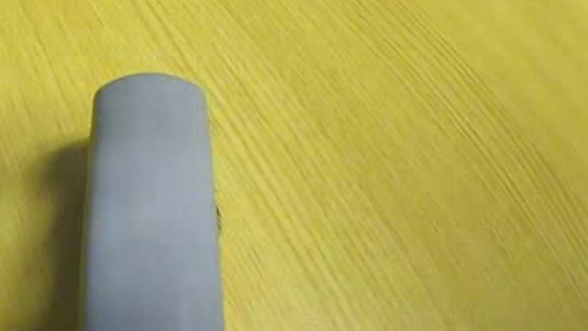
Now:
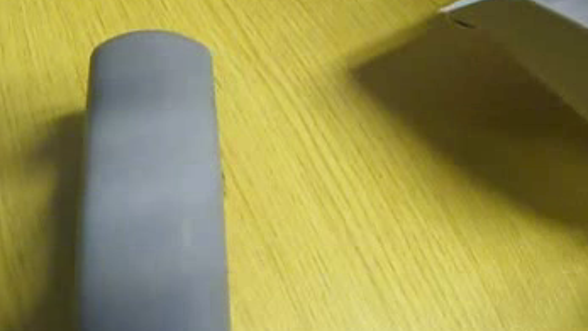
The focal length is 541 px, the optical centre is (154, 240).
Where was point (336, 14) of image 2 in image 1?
[266, 23]
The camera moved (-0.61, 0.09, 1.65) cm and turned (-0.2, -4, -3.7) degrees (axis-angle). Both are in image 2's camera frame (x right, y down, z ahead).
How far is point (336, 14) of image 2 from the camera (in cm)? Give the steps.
In image 1: (266, 23)
Lens distortion: too large to triangulate
Depth ≈ 22.7 cm
